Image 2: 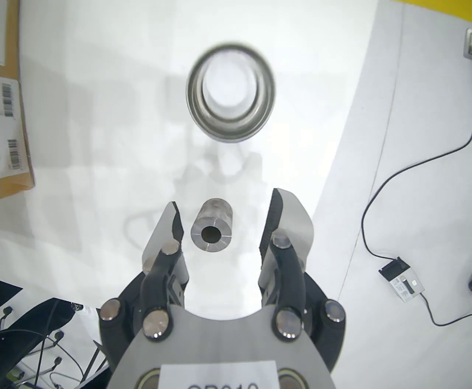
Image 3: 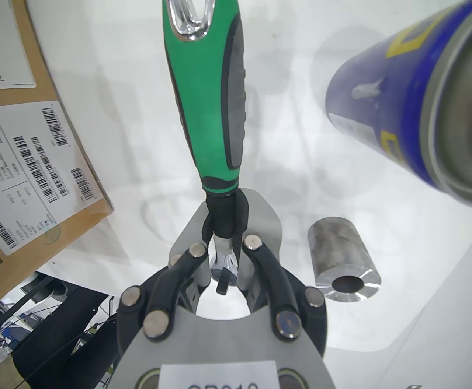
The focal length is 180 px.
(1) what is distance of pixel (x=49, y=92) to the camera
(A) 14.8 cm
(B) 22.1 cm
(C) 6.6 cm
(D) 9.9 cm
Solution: A
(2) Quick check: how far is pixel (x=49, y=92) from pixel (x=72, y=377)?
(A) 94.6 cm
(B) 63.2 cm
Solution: A
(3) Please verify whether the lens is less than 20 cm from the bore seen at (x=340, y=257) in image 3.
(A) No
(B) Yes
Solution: B
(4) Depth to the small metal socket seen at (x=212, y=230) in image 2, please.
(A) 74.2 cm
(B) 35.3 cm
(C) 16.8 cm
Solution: C
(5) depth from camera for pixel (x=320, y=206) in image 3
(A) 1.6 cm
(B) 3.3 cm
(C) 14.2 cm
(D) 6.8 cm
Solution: C
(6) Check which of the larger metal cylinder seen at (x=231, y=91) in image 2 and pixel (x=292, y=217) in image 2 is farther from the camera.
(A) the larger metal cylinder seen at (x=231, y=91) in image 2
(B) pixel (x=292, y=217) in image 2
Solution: A
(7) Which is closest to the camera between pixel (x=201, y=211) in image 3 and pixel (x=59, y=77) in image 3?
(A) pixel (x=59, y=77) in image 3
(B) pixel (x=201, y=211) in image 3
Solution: B
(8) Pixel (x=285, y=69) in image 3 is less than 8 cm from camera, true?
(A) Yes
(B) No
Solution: B
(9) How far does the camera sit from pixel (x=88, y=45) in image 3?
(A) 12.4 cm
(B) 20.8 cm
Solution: A
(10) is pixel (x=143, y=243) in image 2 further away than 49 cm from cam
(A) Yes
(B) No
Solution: B
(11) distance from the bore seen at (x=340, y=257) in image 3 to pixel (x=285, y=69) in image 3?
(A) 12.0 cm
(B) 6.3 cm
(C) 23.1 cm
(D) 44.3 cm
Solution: A
